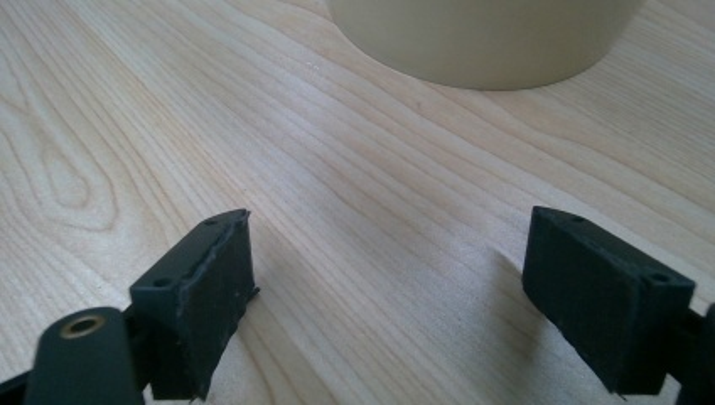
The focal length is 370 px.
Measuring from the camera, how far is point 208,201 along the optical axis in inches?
4.57

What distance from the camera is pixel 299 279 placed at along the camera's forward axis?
0.339 ft

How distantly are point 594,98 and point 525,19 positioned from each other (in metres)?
0.05

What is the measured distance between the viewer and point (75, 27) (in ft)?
0.52

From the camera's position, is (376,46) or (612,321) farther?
(376,46)

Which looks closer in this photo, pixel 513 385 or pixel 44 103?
pixel 513 385

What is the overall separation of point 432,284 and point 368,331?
0.02 meters

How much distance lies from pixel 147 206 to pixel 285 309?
56 mm

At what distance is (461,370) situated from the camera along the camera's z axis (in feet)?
0.30

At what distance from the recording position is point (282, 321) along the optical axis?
9.8 centimetres

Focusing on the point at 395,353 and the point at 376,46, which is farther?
the point at 376,46

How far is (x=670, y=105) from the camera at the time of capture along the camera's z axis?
0.14m

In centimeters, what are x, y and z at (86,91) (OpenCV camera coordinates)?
(-10.4, -4.2, 14.0)

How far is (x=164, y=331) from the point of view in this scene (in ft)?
0.18

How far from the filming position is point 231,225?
0.242ft

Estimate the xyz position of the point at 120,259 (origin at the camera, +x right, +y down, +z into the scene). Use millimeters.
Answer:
(-69, 17, 106)

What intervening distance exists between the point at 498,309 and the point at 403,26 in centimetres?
9.8
